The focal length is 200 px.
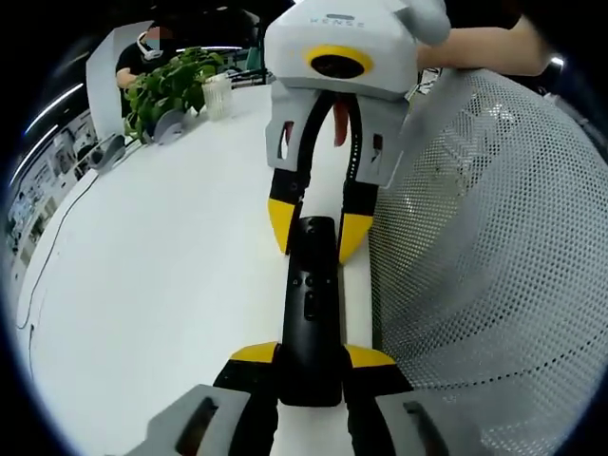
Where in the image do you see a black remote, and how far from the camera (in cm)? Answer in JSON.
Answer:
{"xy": [310, 313], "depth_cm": 12.7}

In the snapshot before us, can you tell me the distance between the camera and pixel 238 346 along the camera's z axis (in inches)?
4.79

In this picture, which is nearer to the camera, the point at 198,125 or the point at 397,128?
the point at 397,128

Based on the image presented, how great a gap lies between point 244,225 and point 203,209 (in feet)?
0.212

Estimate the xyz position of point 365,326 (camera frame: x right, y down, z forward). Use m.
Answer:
(0.037, 0.058, 0.135)

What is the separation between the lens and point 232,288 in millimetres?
149

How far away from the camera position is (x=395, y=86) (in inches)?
2.93

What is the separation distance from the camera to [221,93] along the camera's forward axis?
1.240 feet

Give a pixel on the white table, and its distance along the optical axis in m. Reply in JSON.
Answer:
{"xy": [153, 285], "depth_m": 0.142}

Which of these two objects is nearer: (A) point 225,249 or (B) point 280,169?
(B) point 280,169

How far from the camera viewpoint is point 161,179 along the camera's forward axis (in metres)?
0.256

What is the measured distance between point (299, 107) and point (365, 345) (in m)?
0.166

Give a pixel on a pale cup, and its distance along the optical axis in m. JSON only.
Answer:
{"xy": [218, 95], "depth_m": 0.376}

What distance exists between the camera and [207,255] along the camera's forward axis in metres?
0.168

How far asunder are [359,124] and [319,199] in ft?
0.374

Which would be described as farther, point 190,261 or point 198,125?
point 198,125

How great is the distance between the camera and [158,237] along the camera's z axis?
179mm

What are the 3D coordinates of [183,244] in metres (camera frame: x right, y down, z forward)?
(-0.134, -0.002, 0.174)

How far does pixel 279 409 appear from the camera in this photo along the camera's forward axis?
9.6 centimetres

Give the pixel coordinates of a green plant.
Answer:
(171,85)

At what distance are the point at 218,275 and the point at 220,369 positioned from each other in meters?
0.079
